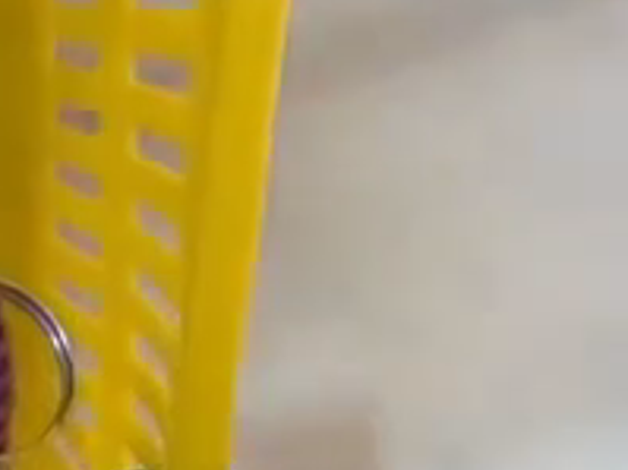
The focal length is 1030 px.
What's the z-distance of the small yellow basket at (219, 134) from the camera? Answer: The camera is separated from the small yellow basket at (219, 134) by 8.2 cm.
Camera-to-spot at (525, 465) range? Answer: Relative to the camera, the spot at (525, 465) sits at a depth of 19.8 cm.
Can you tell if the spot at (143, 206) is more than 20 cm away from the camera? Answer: no
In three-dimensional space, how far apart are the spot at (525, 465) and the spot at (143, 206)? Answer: The distance separating the spot at (525, 465) and the spot at (143, 206) is roughly 11.4 cm.
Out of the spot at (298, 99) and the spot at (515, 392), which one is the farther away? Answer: Measured from the camera, the farther of the spot at (298, 99) and the spot at (515, 392) is the spot at (515, 392).
